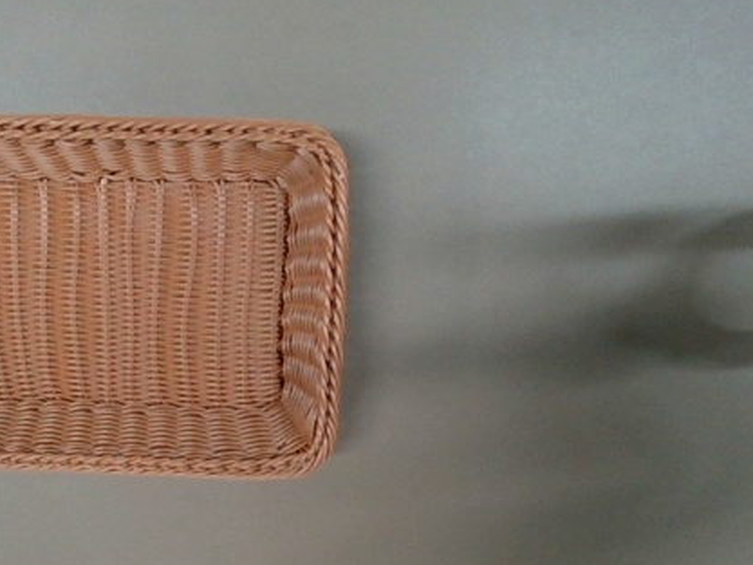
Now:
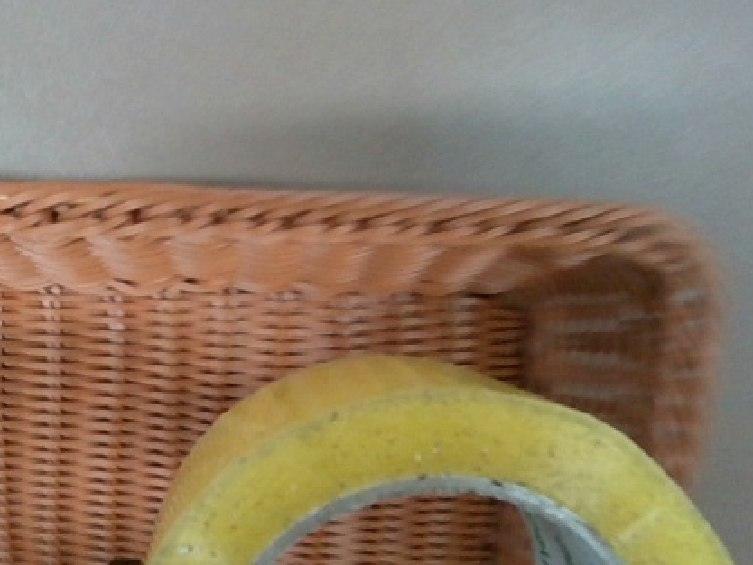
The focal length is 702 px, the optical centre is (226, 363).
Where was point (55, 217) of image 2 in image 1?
[38, 130]
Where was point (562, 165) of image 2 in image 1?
[303, 113]
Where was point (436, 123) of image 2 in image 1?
[235, 93]
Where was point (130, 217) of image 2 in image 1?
[72, 129]
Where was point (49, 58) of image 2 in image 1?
[42, 64]
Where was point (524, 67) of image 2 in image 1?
[278, 64]
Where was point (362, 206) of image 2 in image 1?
[174, 124]
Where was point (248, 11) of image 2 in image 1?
[137, 39]
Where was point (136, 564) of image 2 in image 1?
on the gripper
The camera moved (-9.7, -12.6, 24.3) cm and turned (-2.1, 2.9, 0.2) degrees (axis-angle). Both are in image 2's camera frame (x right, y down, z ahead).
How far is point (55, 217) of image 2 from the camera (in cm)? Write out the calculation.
In image 1: (38, 130)
Lens distortion: small
With the camera's turn undone = (38, 130) rotated by (2.1, -2.9, -0.2) degrees = (-4, 98)
Shift in y = 98 - 217 = -119 px
Pixels from centre = 98 - 363 = -265 px
Depth = (focal length * move down - pixels from centre * move ahead) / shift = (702 * (-12.6) - (-265) * 24.3) / (-119) = (-8845.2 - (-6439.5)) / (-119) = -2405.7 / (-119) = 20.2 cm
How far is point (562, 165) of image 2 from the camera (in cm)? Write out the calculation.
In image 1: (303, 113)
Lens distortion: small
With the camera's turn undone = (303, 113) rotated by (2.1, -2.9, -0.2) degrees = (267, 85)
Shift in x = 267 - 562 = -295 px
Pixels from centre = 267 - 226 = 41 px
Depth = (focal length * move right - pixels from centre * move ahead) / shift = (702 * (-9.7) - 41 * 24.3) / (-295) = (-6809.4 - 996.3) / (-295) = -7805.7 / (-295) = 26.5 cm
